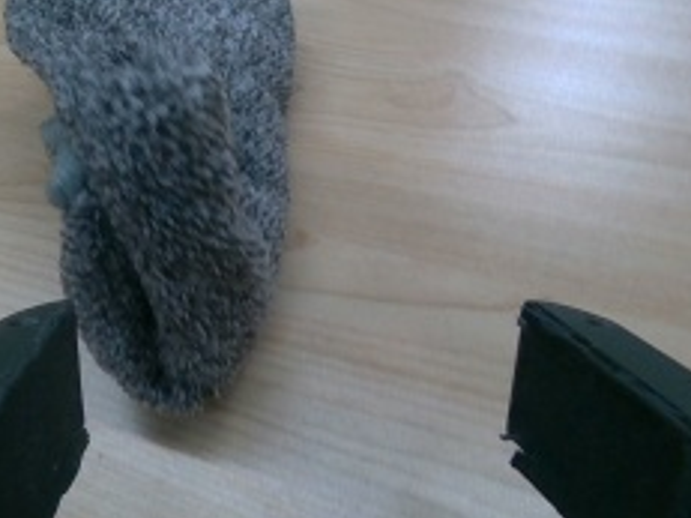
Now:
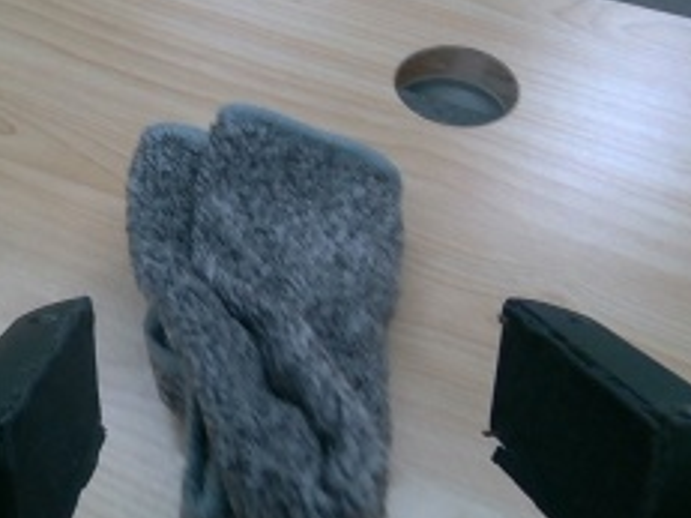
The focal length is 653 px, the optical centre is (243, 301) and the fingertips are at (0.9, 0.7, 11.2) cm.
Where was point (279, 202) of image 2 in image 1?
out of view
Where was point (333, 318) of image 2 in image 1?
[214, 76]
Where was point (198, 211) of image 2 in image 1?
out of view
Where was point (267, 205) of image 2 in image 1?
out of view
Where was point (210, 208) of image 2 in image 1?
out of view
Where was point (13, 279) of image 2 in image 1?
out of view
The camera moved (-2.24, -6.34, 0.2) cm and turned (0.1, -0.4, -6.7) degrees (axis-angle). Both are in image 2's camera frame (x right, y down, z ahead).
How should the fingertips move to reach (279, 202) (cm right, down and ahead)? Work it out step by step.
In image 1: out of view, so can't triangulate
Depth by eye ~ 18.2 cm
Right of the camera = (x - centre x) * depth / focal length = (279 - 243) * 18.2 / 653 = 1.0 cm
Down from the camera = (y - centre y) * depth / focal length = (202 - 301) * 18.2 / 653 = -2.8 cm
Offset = (right, down, depth) - fingertips = (1.0, -2.8, 18.2) - (0.9, 0.7, 11.2) = (0.1, -3.5, 7.0) cm
Between the fingers? no
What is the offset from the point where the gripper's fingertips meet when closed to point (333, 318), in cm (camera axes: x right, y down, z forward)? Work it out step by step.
In image 1: (214, 76)
Lens distortion: small
Without the rotation = (214, 76) rotated by (-0.1, 0.4, 6.7) degrees = (245, 76)
Disparity in y = 76 - 318 = -242 px
Pixels from centre = 76 - 301 = -225 px
Depth = (focal length * move down - pixels from centre * move ahead) / disparity = (653 * (-6.34) - (-225) * 0.2) / (-242) = (-4140.02 - (-45)) / (-242) = -4095.02 / (-242) = 16.9 cm
Right of the camera = (x - centre x) * depth / focal length = (333 - 243) * 16.9 / 653 = 2.3 cm
Down from the camera = (y - centre y) * depth / focal length = (318 - 301) * 16.9 / 653 = 0.4 cm
Offset = (right, down, depth) - fingertips = (2.3, 0.4, 16.9) - (0.9, 0.7, 11.2) = (1.4, -0.3, 5.7) cm
Between the fingers? no
